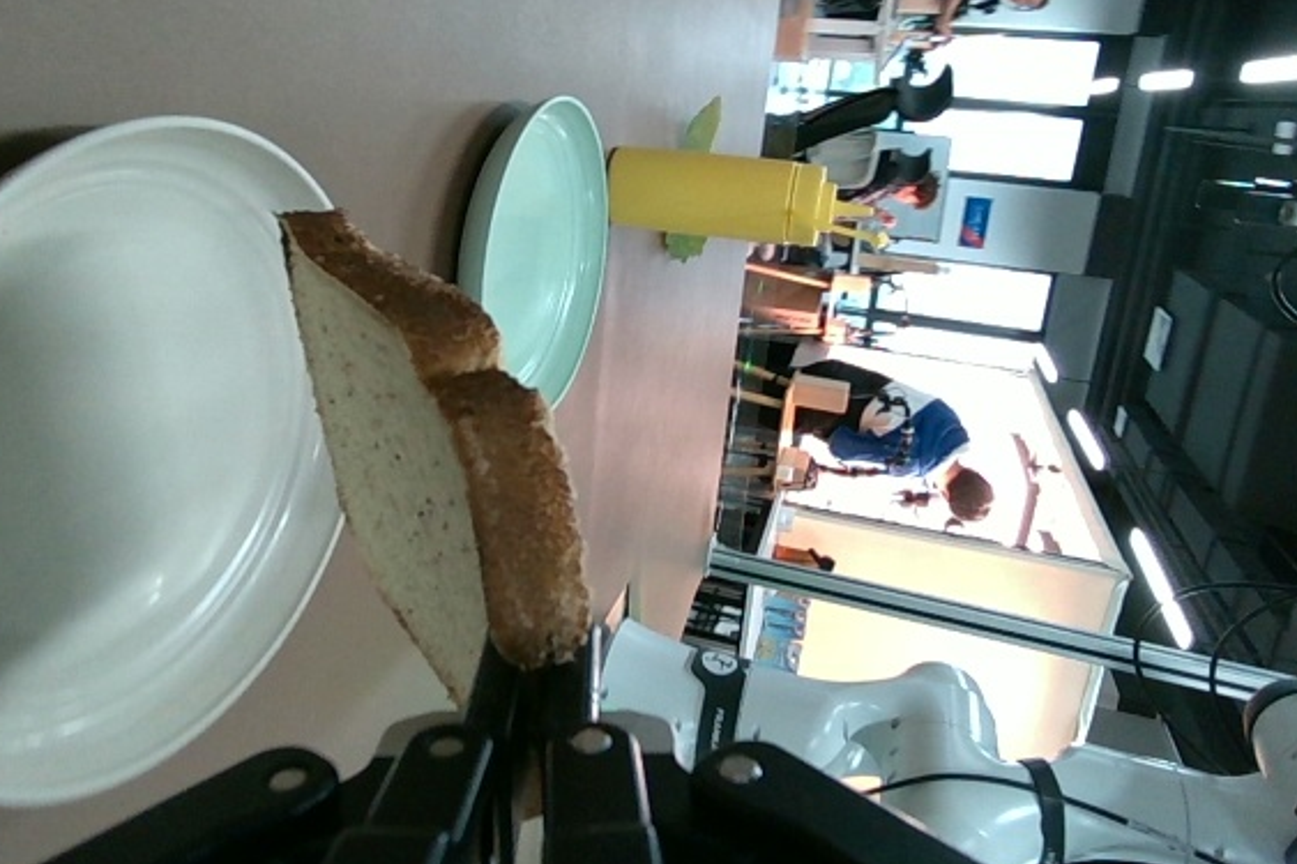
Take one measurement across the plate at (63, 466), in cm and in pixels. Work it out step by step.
True size ≈ 19.0 cm
Opposite edges: (97, 130), (97, 793)
Size in pixels = 793 − 130 = 663 px
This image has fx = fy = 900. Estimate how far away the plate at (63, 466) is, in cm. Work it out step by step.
Depth = focal length × true size / size in pixels = 900 × 19.0 / 663 = 25.8 cm
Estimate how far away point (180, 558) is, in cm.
30.0
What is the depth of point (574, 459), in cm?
75.1
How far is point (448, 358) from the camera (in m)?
0.16
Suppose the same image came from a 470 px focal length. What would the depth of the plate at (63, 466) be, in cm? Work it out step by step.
Depth = focal length × true size / size in pixels = 470 × 19.0 / 663 = 13.5 cm
